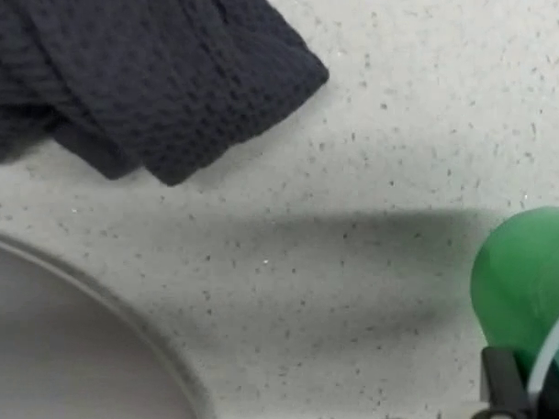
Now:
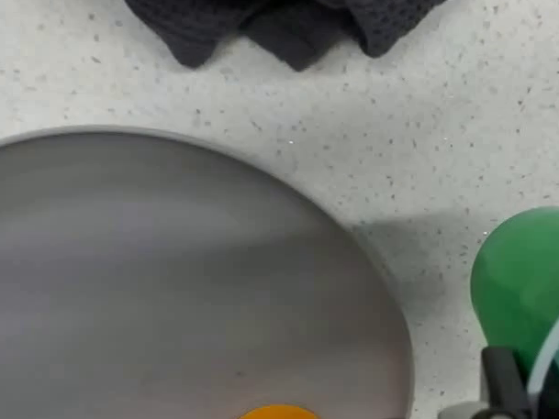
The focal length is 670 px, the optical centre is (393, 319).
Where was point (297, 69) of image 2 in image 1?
[109, 176]
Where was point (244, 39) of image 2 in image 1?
[52, 141]
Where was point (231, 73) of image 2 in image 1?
[38, 171]
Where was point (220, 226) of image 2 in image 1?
[16, 320]
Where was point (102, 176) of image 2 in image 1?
out of view
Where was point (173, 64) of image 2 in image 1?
out of view
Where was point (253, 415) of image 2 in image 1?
out of view
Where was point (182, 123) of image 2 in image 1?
out of view
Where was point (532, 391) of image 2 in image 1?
on the gripper
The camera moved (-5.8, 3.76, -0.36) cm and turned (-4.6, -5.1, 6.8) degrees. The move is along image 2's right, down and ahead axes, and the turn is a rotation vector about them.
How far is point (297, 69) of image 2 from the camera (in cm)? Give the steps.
Match in image 1: (109, 176)
Lens distortion: small
Without the rotation = (109, 176) rotated by (4.6, 5.1, -6.8) degrees = (155, 156)
Parallax in x = 155 - 297 = -142 px
Pixels from centre = 155 - 393 = -238 px
Depth = (focal length * move right - pixels from centre * move ahead) / parallax = (670 * (-5.8) - (-238) * (-0.36)) / (-142) = (-3886 - 85.68) / (-142) = -3971.68 / (-142) = 28.0 cm
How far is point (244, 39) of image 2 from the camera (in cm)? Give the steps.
Match in image 1: (52, 141)
Lens distortion: small
Without the rotation = (52, 141) rotated by (4.6, 5.1, -6.8) degrees = (96, 129)
Parallax in x = 96 - 244 = -148 px
Pixels from centre = 96 - 393 = -297 px
Depth = (focal length * move right - pixels from centre * move ahead) / parallax = (670 * (-5.8) - (-297) * (-0.36)) / (-148) = (-3886 - 106.92) / (-148) = -3992.92 / (-148) = 27.0 cm
